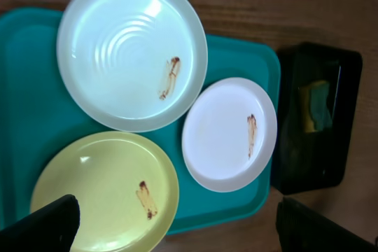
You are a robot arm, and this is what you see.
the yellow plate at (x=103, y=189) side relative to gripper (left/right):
left
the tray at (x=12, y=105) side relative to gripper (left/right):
left
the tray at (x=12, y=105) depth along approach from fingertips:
16.9 centimeters
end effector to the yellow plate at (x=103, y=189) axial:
16.9 centimeters
